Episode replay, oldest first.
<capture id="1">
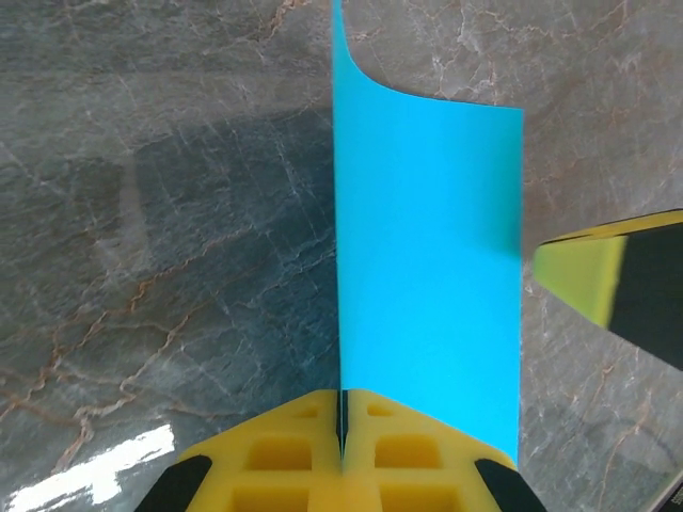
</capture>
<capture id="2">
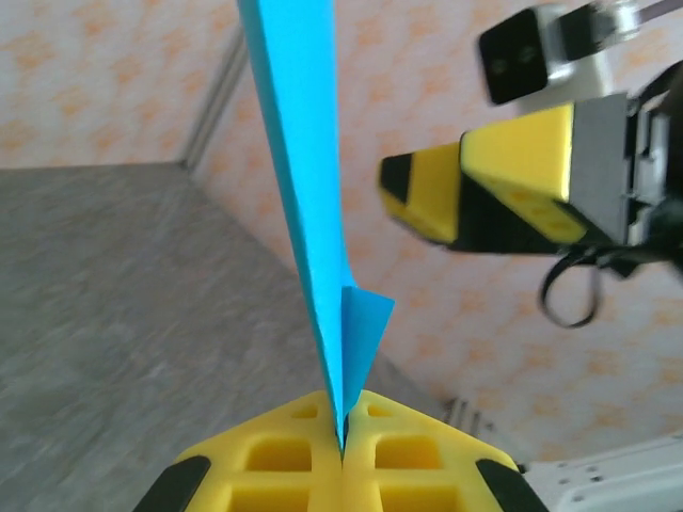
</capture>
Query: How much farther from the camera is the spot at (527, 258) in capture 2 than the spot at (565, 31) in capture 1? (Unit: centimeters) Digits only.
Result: 47.2
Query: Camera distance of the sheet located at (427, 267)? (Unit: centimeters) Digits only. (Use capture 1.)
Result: 17.0
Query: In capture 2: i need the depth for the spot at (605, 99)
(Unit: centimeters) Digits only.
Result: 15.8
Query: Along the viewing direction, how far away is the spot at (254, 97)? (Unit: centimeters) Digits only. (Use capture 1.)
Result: 12.6
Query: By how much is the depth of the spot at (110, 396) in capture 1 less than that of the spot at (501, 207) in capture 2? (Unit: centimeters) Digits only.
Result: 11.6
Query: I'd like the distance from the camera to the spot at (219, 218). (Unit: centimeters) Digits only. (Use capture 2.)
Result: 78.7
